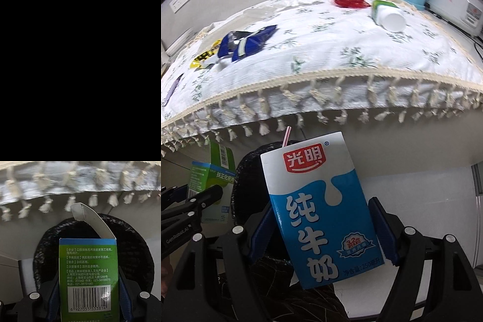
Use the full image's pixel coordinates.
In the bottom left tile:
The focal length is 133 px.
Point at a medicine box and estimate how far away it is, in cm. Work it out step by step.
Position in the image: (88, 283)
Endpoints: (59, 266), (118, 265)
Span in pixels = sqrt((118 - 59)^2 + (266 - 265)^2) = 59 px
Actual span: about 4.5 cm
Depth = focal length * actual span / span in pixels = 133 * 4.5 / 59 = 10.1 cm
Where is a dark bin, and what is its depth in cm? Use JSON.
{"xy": [131, 248], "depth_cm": 35.5}
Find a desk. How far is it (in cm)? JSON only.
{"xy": [68, 162], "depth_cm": 10.7}
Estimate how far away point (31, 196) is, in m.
0.14
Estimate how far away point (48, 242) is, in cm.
27.4
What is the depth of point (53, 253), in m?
0.30
